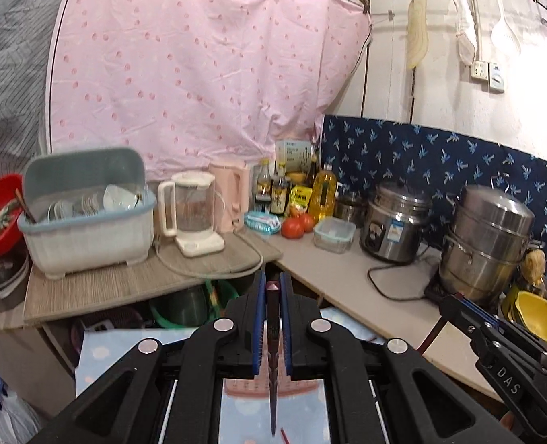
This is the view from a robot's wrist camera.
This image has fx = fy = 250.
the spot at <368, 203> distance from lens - 87.8 cm
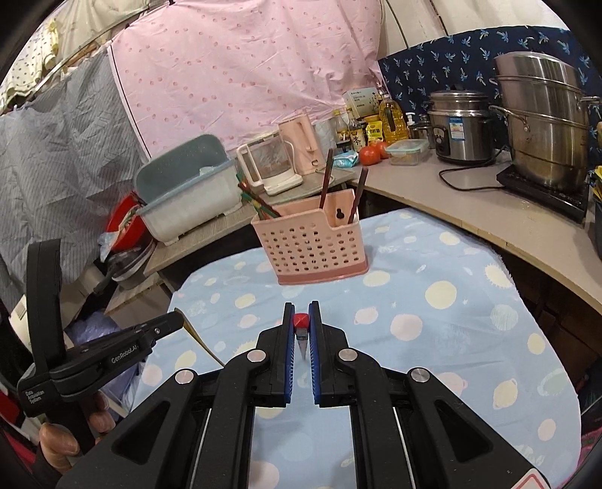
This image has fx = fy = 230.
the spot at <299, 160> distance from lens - 88.5 cm
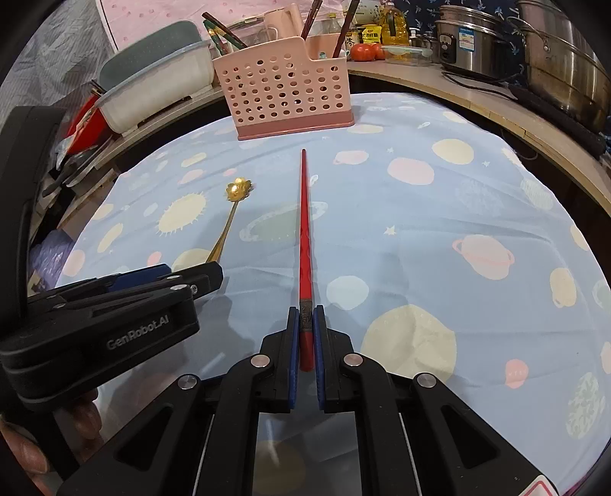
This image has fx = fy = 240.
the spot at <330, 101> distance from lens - 27.6 cm
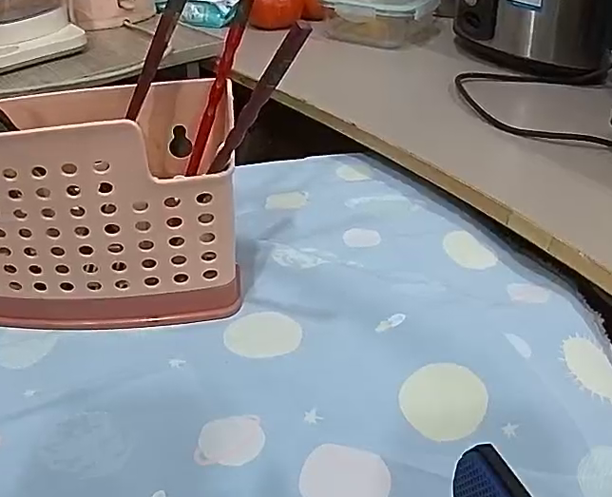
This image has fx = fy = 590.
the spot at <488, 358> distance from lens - 35.3 cm
